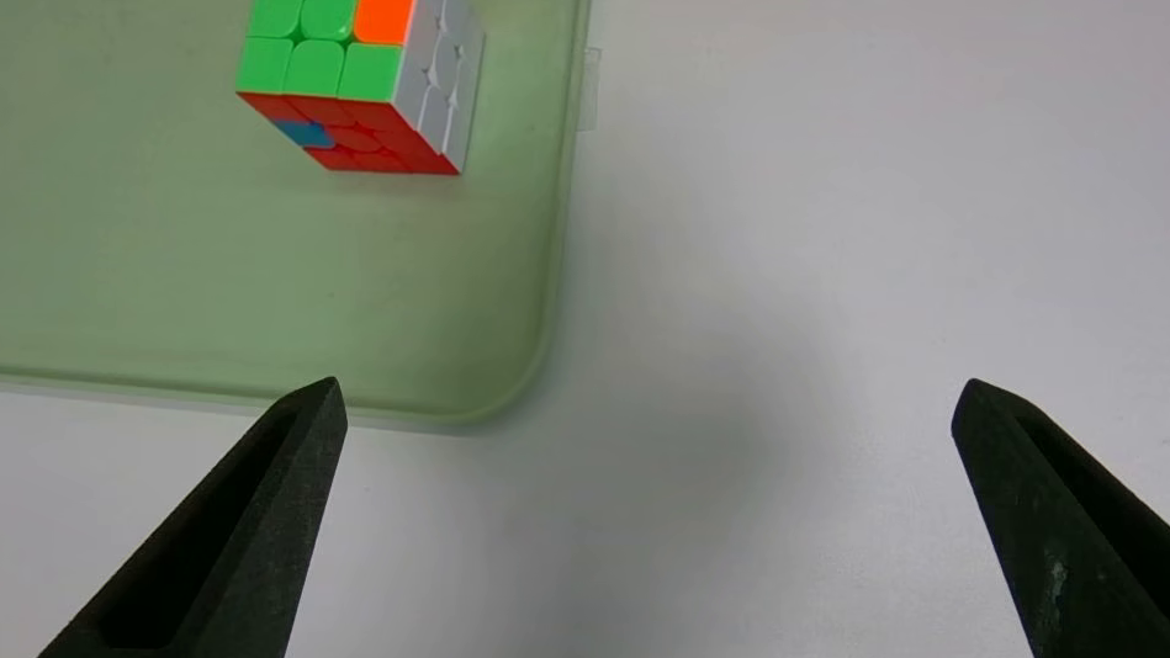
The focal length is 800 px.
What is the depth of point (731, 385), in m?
0.26
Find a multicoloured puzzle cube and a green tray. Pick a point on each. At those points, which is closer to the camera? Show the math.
Multicoloured puzzle cube: pixel (359, 58), depth ≈ 23.8 cm
Green tray: pixel (63, 224), depth ≈ 32.5 cm
Comparison: 23.8 < 32.5
Closer: multicoloured puzzle cube
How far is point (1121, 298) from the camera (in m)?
0.24
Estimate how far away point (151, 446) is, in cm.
30.6
